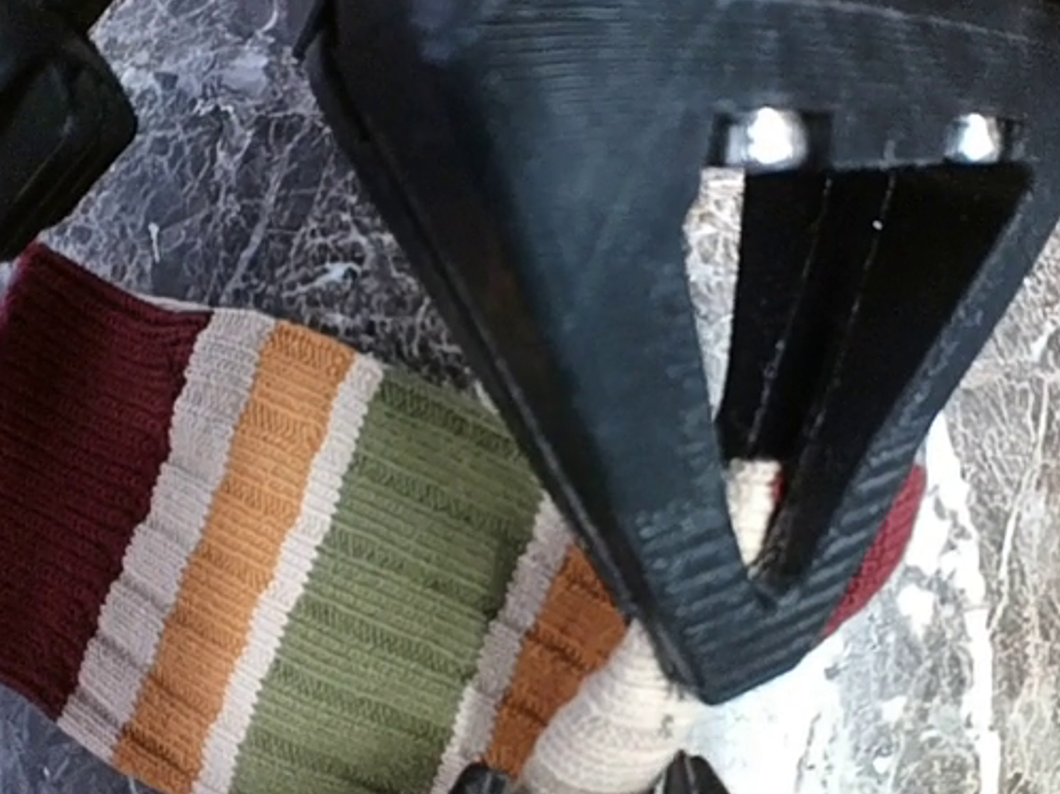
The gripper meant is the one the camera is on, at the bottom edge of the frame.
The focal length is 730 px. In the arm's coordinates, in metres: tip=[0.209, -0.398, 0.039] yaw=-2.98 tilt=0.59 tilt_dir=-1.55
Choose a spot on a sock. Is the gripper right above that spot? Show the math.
Sock: at (264, 561)
Going straight down, the gripper lands at: (586, 784)
Offset right in the picture: about -0.050 m
Offset up in the picture: about 0.030 m
Picture right, in the arm's axes = (cos(yaw), sin(yaw)) = (cos(-2.98), sin(-2.98)) = (-0.987, -0.161)
Picture up, in the arm's axes = (-sin(yaw), cos(yaw)) = (0.161, -0.987)
Move = offset right * picture right + offset up * picture up = -0.050 * (-0.987, -0.161) + 0.030 * (0.161, -0.987) = (0.054, -0.022) m
Goal = tip + move = (0.209, -0.398) + (0.054, -0.022) = (0.263, -0.420) m
Length of the move = sqrt(0.054^2 + (-0.022)^2) = 0.058 m
Lined up (within 0.02 m)? 0.058 >= 0.02, so no
